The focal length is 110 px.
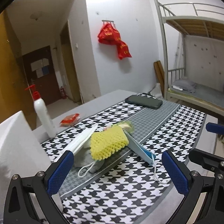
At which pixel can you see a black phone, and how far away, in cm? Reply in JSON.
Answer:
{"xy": [143, 101], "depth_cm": 44.3}

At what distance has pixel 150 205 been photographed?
11.9 centimetres

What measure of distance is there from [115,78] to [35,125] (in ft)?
6.991

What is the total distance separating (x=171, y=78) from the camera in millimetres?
1378

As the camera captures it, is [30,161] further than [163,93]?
No

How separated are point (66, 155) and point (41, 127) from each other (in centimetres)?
43.6

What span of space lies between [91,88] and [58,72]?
2.397 meters

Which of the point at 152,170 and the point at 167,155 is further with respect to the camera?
the point at 152,170

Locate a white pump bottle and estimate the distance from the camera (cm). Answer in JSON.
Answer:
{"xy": [43, 114], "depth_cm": 29.6}

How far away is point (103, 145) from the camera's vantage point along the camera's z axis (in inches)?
6.55

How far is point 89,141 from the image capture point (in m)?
0.243

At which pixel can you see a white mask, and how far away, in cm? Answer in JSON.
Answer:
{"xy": [81, 140], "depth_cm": 23.1}

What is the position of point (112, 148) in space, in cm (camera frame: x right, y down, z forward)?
(0.1, 5.7, 16.1)

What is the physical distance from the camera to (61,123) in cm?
39.4

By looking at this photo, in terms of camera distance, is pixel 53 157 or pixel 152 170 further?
pixel 53 157

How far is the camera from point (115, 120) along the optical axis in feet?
1.219

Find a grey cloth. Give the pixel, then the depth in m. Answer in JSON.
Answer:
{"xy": [89, 162], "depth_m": 0.214}

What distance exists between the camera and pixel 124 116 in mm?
384

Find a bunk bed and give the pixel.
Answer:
(211, 94)

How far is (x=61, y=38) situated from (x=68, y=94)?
1.799m

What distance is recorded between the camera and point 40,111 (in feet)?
0.942

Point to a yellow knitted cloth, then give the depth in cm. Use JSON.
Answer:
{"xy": [107, 143], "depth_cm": 17.0}

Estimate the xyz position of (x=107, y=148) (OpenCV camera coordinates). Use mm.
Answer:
(-8, 58, 160)
